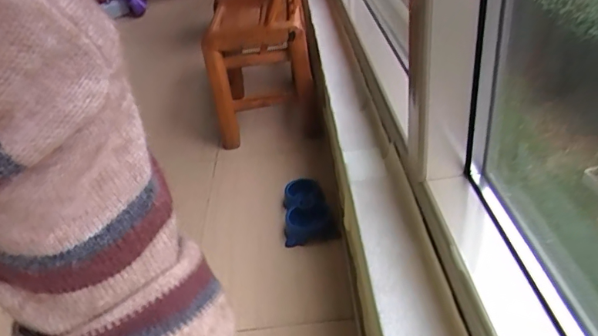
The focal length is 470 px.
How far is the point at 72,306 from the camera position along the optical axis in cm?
25.1

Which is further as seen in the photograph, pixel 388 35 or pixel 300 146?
pixel 300 146

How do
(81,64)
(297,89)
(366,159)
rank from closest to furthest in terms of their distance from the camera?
(81,64)
(366,159)
(297,89)

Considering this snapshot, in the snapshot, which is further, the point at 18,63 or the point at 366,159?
the point at 366,159

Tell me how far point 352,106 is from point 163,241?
0.854 metres

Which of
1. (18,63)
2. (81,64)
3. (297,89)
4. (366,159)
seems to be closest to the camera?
(18,63)

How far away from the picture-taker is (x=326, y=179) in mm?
1177

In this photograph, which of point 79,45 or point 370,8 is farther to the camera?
point 370,8

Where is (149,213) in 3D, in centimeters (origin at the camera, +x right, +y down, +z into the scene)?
(-7.9, 2.4, 24.8)

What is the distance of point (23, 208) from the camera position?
207mm

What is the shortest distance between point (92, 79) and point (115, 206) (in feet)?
0.219

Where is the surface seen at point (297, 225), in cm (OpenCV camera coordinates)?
(-0.3, 12.8, 105.4)

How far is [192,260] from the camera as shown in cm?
29.0

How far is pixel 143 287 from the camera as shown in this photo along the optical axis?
0.857 ft

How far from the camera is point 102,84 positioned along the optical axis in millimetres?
208

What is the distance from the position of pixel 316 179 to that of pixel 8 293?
96.2cm

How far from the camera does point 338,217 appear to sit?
105.4 centimetres

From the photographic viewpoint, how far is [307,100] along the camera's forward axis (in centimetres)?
128.2

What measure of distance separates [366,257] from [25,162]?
0.533m

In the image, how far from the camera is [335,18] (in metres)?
1.421

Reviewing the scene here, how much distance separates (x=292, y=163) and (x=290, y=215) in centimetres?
28.0

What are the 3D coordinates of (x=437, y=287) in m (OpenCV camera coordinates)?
(0.175, 0.150, 0.595)

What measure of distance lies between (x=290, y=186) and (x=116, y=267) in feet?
2.986
